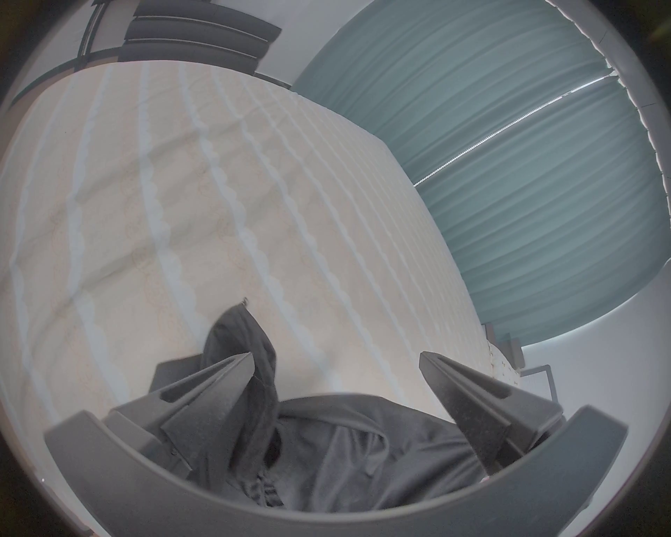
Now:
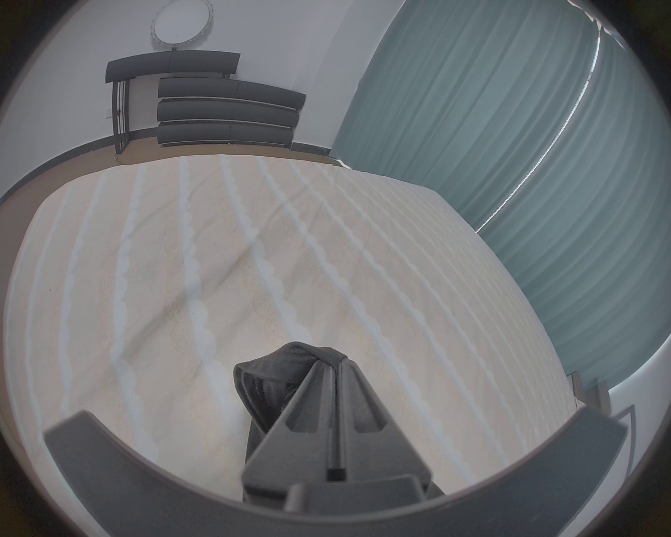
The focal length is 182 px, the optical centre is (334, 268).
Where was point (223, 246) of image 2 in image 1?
[221, 119]
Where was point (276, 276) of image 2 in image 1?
[257, 141]
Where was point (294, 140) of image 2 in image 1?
[257, 70]
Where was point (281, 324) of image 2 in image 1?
[260, 163]
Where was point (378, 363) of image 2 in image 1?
[320, 203]
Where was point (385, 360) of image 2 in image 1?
[324, 204]
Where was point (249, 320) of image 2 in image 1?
[240, 156]
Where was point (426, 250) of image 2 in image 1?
[362, 168]
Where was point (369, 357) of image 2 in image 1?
[314, 198]
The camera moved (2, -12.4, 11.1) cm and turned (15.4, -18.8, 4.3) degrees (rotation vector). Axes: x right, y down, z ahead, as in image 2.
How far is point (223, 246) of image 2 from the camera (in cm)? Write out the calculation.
Match in image 1: (221, 119)
Lens distortion: too large to triangulate
Depth by eye ≈ 18.4 cm
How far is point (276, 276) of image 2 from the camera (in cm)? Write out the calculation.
Match in image 1: (257, 141)
Lens distortion: too large to triangulate
Depth by eye ≈ 19.0 cm
